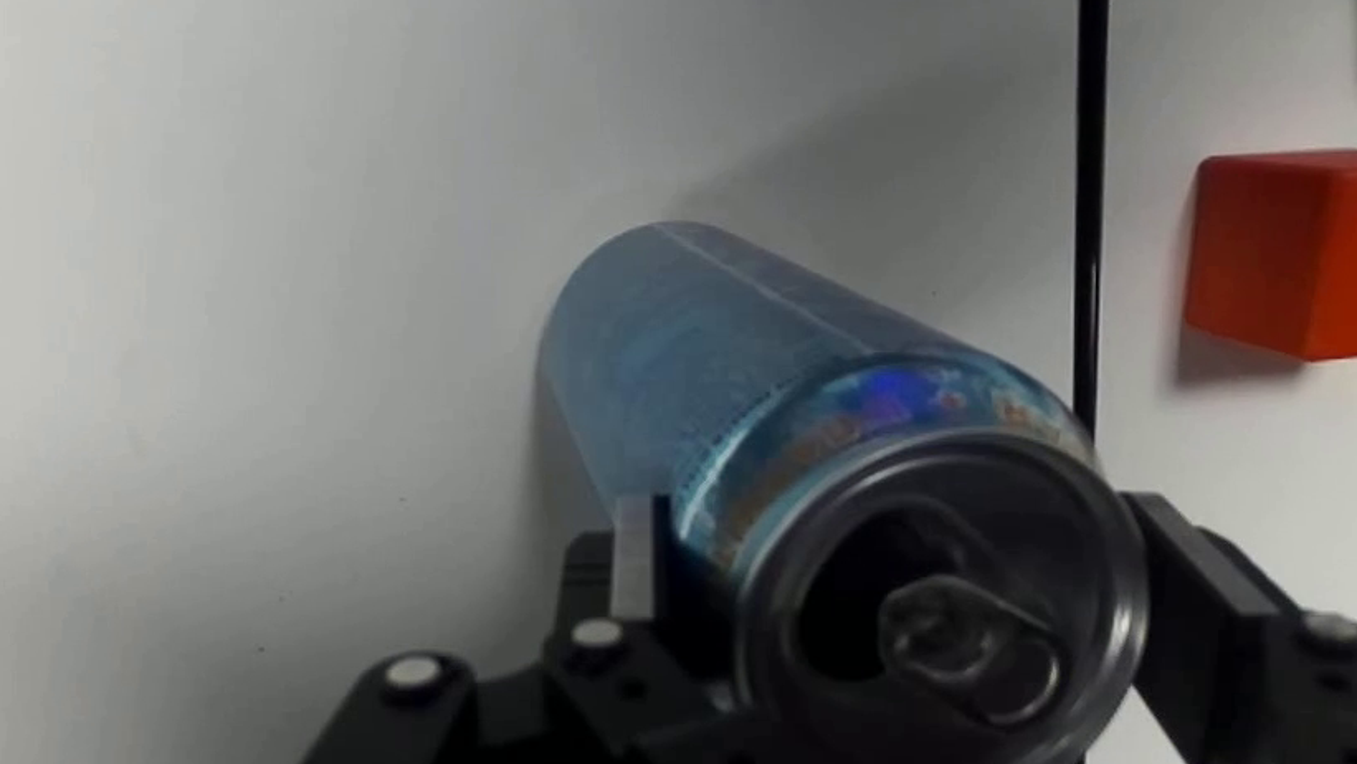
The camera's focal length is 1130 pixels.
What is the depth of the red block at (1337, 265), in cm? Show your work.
Actual size ~ 5.2 cm
Endpoints: (1331, 358), (1346, 152)
Size in pixels = sqrt((1346 - 1331)**2 + (358 - 152)**2) = 207 px
Distance from the camera = focal length * actual size / size in pixels = 1130 * 5.2 / 207 = 28.4 cm
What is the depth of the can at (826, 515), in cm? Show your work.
Actual size ~ 4.9 cm
Endpoints: (735, 643), (954, 340)
Size in pixels = sqrt((954 - 735)**2 + (643 - 340)**2) = 374 px
Distance from the camera = focal length * actual size / size in pixels = 1130 * 4.9 / 374 = 14.8 cm
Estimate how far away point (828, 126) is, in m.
0.294
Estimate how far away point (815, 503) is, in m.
0.139
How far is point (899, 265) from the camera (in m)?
0.310
